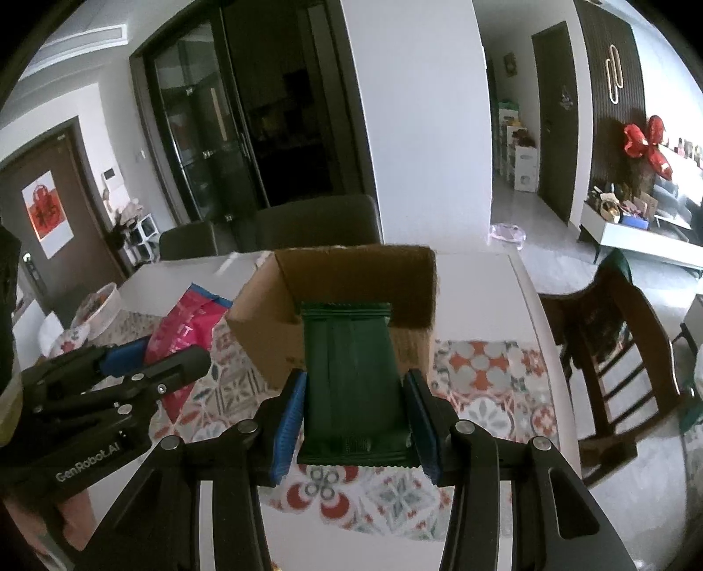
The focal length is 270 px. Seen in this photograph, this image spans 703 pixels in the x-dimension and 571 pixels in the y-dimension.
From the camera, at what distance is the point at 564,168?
6.004 feet

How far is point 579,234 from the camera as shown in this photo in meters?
1.739

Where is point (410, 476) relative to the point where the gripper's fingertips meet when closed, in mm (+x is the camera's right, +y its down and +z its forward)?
(60, 159, 127)

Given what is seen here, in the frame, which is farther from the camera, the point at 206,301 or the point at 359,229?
the point at 359,229

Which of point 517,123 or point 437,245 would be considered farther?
point 517,123

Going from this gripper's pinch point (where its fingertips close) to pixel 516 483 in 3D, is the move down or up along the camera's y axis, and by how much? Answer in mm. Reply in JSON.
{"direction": "down", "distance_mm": 19}

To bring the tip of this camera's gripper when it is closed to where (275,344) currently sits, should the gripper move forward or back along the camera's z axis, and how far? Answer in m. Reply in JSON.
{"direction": "forward", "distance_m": 0.159}

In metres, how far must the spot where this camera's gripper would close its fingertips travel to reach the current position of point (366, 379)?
0.018

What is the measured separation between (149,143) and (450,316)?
86.09 inches

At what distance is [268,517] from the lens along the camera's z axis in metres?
0.231

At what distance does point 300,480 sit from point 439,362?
0.246 meters

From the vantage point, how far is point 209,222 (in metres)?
0.794

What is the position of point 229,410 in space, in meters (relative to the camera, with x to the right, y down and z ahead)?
(-0.194, 0.165, 0.360)

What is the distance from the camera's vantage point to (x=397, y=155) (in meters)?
1.150

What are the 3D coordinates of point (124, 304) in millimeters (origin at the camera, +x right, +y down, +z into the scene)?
(-842, 5, 718)

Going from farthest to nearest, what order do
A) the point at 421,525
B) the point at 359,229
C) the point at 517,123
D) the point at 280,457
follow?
1. the point at 517,123
2. the point at 359,229
3. the point at 421,525
4. the point at 280,457

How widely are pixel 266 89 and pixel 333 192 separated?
788 millimetres

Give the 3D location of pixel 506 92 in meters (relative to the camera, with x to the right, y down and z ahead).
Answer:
(2.090, -2.916, 2.467)

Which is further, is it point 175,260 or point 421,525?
point 175,260

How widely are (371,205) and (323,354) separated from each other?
23.60 inches

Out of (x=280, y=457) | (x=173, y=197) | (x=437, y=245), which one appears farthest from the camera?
(x=173, y=197)

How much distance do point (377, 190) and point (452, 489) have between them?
131.4 centimetres

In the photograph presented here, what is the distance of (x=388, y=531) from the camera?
208 mm

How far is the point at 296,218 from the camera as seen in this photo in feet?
2.324

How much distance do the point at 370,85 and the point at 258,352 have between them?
122.5 centimetres

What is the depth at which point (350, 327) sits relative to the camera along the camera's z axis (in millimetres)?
132

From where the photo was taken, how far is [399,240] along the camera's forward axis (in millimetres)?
1459
